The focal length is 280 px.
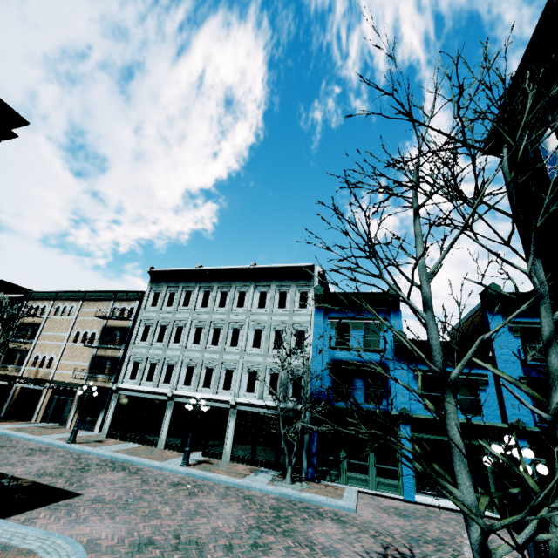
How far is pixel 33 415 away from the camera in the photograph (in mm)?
24250

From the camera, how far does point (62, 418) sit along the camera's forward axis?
2348 centimetres

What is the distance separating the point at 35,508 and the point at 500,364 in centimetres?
2120

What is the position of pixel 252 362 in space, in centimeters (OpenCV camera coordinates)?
(-187, 586, 1962)

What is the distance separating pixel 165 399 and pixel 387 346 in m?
16.0

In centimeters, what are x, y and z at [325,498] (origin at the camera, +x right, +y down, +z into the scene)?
(215, 1011, 1286)

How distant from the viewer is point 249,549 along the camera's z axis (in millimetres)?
8164

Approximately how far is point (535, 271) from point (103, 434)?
2612 cm

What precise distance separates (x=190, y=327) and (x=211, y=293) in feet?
10.4

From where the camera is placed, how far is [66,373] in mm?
25062

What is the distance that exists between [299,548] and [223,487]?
233 inches

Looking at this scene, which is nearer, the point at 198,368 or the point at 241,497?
the point at 241,497

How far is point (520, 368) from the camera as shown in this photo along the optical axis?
1510 cm

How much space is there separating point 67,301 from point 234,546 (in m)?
29.6

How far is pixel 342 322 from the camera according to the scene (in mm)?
18703

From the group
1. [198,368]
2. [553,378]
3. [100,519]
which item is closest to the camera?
[553,378]

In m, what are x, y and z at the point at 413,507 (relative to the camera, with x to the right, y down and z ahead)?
(6.46, 10.97, 13.38)

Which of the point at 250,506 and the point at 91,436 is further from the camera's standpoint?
the point at 91,436

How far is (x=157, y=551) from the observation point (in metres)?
7.57

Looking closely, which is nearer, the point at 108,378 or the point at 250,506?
the point at 250,506

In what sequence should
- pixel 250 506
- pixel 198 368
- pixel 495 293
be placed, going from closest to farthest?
pixel 250 506 < pixel 495 293 < pixel 198 368

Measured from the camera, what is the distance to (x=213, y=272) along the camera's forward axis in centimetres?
2347

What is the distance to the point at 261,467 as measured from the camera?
16922 mm
